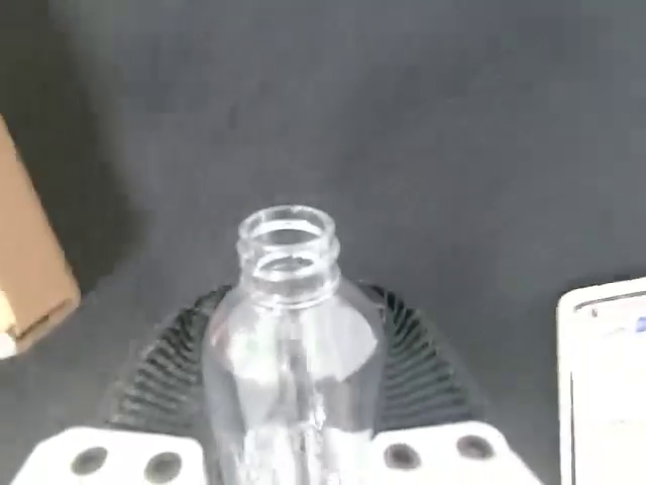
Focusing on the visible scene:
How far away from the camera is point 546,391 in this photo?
0.213 m

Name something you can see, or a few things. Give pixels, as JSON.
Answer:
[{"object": "held bottle", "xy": [288, 332]}]

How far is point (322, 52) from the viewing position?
0.182m

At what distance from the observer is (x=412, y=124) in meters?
0.188

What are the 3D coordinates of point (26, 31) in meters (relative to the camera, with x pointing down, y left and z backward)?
(-0.076, 0.109, -0.171)

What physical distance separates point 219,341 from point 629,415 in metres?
0.215

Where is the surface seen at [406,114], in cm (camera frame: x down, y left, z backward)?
(-4.9, -3.7, -18.7)

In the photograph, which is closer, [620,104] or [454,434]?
[454,434]

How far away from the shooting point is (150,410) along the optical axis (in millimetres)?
86

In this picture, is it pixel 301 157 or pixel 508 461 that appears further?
pixel 301 157

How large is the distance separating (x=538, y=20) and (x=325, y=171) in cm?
10.5

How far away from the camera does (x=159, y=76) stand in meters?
0.177

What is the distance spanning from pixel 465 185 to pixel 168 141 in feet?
0.405

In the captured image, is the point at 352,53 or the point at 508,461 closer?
the point at 508,461

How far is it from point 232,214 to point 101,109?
0.064 m

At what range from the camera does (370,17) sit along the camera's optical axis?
18.1cm

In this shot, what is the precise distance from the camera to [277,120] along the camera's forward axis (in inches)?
7.22

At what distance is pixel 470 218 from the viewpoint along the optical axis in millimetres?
197
